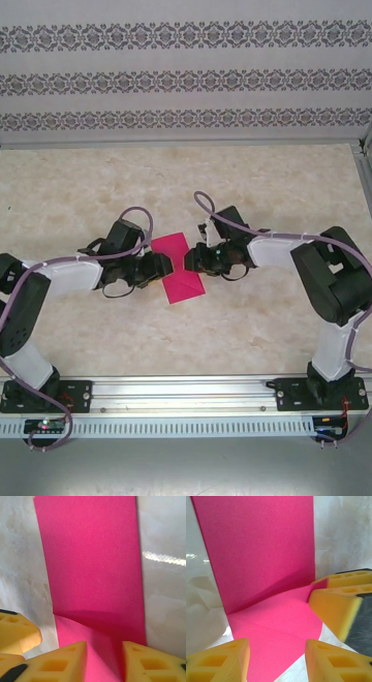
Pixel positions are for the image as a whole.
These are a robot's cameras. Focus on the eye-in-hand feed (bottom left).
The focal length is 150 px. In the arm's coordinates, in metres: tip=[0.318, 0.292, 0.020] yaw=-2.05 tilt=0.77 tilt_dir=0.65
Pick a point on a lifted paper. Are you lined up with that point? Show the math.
Lifted paper: pixel (92, 554)
Going straight down, the gripper lands at: (112, 643)
Offset right in the image ≈ -0.014 m
Offset up in the image ≈ 0.058 m
Image right, in the arm's axes = (cos(yaw), sin(yaw)) = (cos(-2.05), sin(-2.05)) = (-0.461, -0.887)
Image up, in the arm's axes = (-sin(yaw), cos(yaw)) = (0.887, -0.461)
Move = offset right * image right + offset up * image up = -0.014 * (-0.461, -0.887) + 0.058 * (0.887, -0.461) = (0.058, -0.014) m
Goal = tip + move = (0.318, 0.292) + (0.058, -0.014) = (0.376, 0.278) m
Length of the move = sqrt(0.058^2 + (-0.014)^2) = 0.060 m
Lined up (within 0.02 m)? 0.060 >= 0.02, so no
